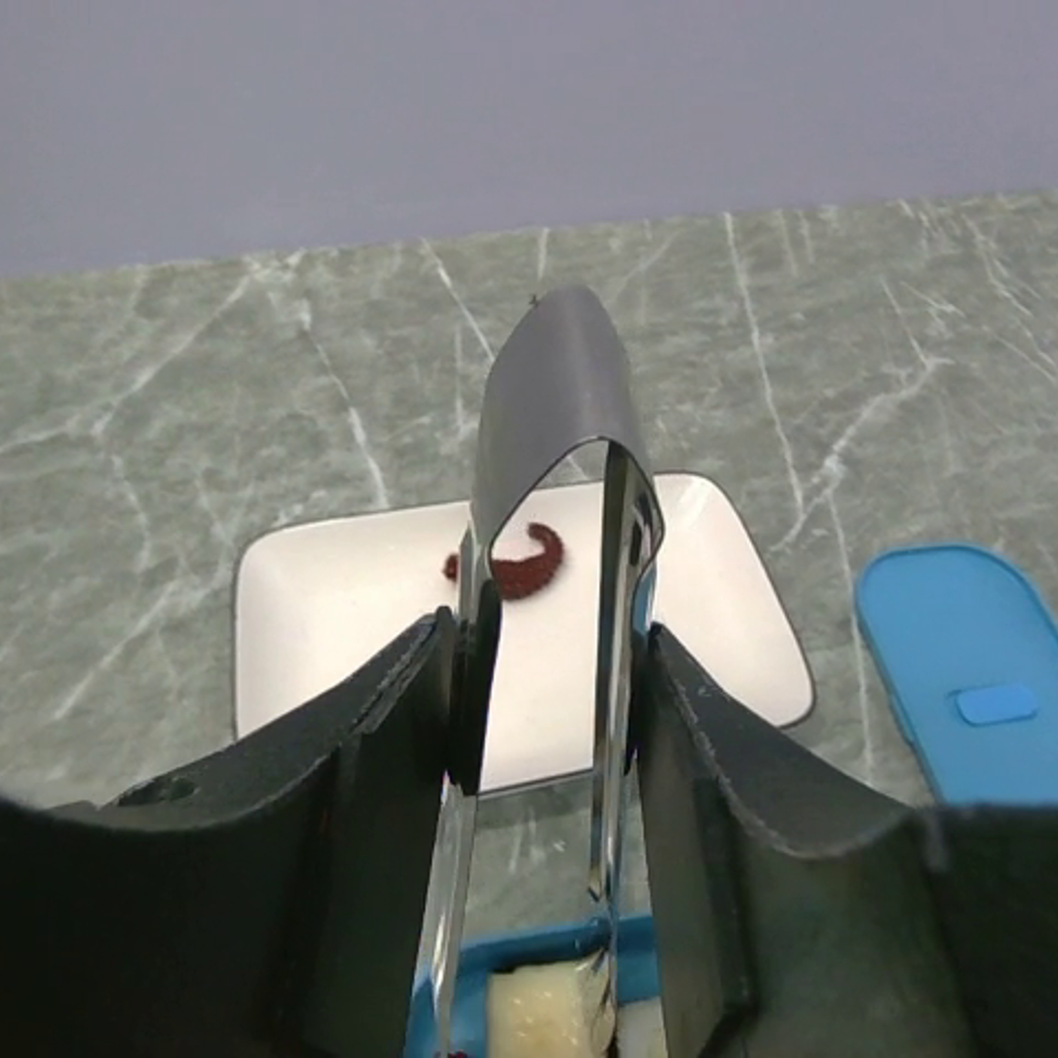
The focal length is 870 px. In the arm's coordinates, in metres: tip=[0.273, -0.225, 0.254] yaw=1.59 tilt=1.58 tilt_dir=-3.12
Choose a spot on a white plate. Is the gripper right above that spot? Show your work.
White plate: pixel (329, 589)
Spot straight below the gripper: (493, 956)
Error right in the picture ≈ -0.092 m
Error up in the picture ≈ 0.166 m
Picture right, in the arm's axes = (cos(yaw), sin(yaw)) = (cos(1.59), sin(1.59)) = (-0.019, 1.000)
Picture up, in the arm's axes = (-sin(yaw), cos(yaw)) = (-1.000, -0.019)
Move = error right × picture right + error up × picture up = -0.092 × (-0.019, 1.000) + 0.166 × (-1.000, -0.019) = (-0.164, -0.095) m
Target = tip + move = (0.273, -0.225) + (-0.164, -0.095) = (0.109, -0.320) m
Length of the move = √((-0.164)² + (-0.095)²) = 0.190 m
Lined up (within 0.02 m)? 0.190 ≥ 0.02, so no
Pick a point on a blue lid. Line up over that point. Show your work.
Blue lid: pixel (1006, 721)
Spot straight below the gripper: (493, 956)
Error right in the picture ≈ 0.239 m
Error up in the picture ≈ 0.119 m
Picture right, in the arm's axes = (cos(yaw), sin(yaw)) = (cos(1.59), sin(1.59)) = (-0.019, 1.000)
Picture up, in the arm's axes = (-sin(yaw), cos(yaw)) = (-1.000, -0.019)
Move = error right × picture right + error up × picture up = 0.239 × (-0.019, 1.000) + 0.119 × (-1.000, -0.019) = (-0.124, 0.237) m
Target = tip + move = (0.273, -0.225) + (-0.124, 0.237) = (0.149, 0.012) m
Length of the move = √((-0.124)² + 0.237²) = 0.267 m
Lined up to begin with (within 0.02 m)? 0.267 ≥ 0.02, so no
